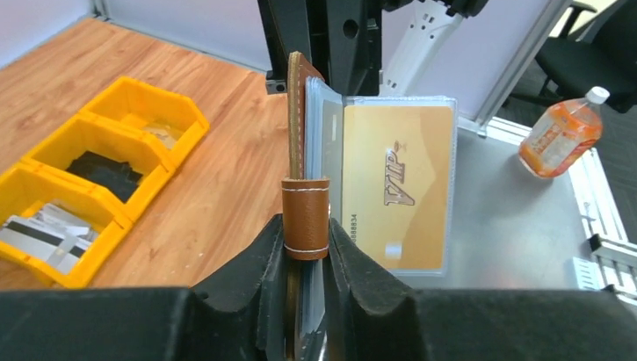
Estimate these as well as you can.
If I'm looking through this camera, how far away is the cover at pixel (304, 108)? No need to be exact.

Close to 13 cm.

What is the depth separation between the spot at (418, 134) and the spot at (608, 11), the farther of the two? No need to be exact.

205 cm, approximately.

What distance separates the spot at (126, 167) from the camera? No need to be exact.

Somewhere near 63 cm.

Between the gold credit card at pixel (397, 187) and the cover at pixel (304, 108), what's the distance? No need to be exact.

Around 8 cm.

Is the gold credit card at pixel (397, 187) less than 8 cm out from the lens?

No.

